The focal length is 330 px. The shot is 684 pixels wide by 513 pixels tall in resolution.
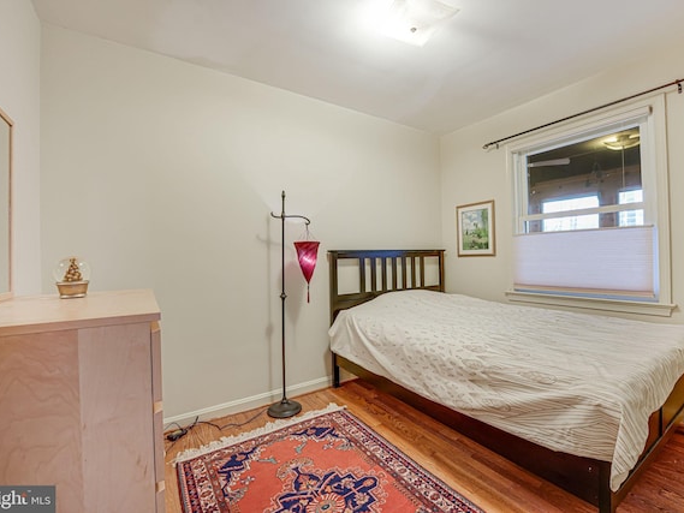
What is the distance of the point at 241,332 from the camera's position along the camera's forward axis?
102 inches

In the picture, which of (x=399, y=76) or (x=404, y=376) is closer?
(x=404, y=376)

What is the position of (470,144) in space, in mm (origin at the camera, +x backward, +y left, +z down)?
(-3511, -1394, -1206)

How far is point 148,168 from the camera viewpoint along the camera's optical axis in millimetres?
2287

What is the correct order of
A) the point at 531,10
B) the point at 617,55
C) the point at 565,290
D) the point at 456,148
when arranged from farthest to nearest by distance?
the point at 456,148 → the point at 565,290 → the point at 617,55 → the point at 531,10

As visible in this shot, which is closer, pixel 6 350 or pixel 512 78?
pixel 6 350

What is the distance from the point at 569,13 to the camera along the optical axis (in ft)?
6.10

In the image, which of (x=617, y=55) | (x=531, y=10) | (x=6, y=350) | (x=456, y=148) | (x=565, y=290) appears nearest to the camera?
(x=6, y=350)

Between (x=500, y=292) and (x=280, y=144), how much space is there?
251 cm

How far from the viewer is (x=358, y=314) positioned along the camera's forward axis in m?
2.70

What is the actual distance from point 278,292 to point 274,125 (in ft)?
4.52

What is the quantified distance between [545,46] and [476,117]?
1163mm

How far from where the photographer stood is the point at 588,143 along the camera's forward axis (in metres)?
2.68

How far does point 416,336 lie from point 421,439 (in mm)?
639

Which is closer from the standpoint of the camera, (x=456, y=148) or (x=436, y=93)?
(x=436, y=93)

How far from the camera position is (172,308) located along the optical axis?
92.2 inches

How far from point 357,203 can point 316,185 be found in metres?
0.46

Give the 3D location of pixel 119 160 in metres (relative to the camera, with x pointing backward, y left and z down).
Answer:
(-2.21, 1.43, -0.62)

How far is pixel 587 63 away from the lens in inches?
92.9

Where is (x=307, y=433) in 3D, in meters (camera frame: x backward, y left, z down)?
(-2.19, 0.22, 1.16)

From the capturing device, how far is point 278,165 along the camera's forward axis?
277cm

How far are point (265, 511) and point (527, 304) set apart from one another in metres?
2.66

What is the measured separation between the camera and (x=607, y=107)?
2445mm
